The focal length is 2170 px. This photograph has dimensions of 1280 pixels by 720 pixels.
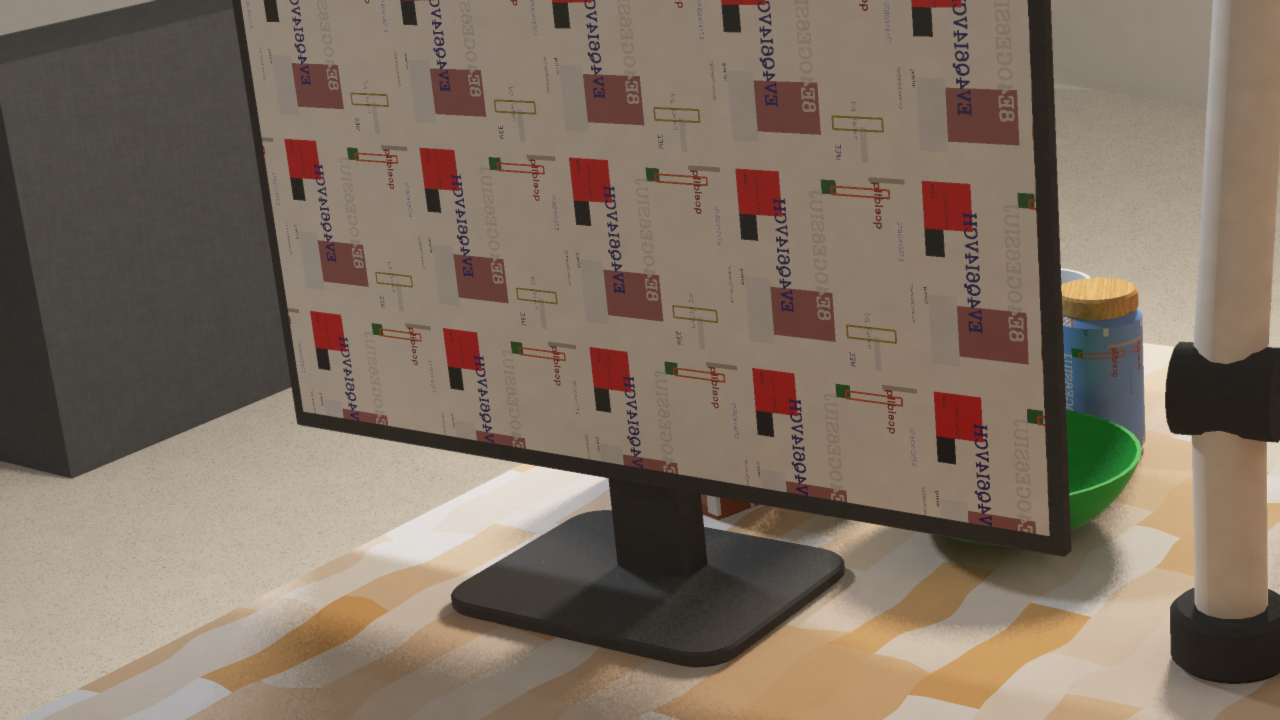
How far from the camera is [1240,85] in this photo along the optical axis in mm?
1162

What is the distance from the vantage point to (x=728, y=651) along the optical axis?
1.297m

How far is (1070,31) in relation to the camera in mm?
6531

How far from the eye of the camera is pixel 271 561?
3584mm

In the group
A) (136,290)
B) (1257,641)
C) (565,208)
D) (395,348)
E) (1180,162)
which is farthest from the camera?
(1180,162)

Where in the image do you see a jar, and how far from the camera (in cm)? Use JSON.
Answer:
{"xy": [1104, 351], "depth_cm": 151.9}

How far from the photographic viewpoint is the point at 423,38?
137.5 cm

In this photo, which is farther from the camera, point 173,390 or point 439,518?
point 173,390

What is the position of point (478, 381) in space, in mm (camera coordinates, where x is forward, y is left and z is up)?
(1440, 107, -14)

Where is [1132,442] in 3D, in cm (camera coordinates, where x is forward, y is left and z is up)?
(144.4, -32.8, -5.5)

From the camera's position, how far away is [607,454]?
4.567 feet

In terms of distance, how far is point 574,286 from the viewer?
1365 mm

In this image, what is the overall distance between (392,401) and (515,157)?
0.225 m

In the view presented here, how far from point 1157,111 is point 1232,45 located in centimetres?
513.4

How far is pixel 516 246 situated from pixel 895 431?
28.5 centimetres

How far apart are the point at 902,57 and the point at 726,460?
29.1 centimetres

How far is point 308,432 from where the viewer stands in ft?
13.745

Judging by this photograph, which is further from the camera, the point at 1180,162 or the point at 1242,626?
the point at 1180,162
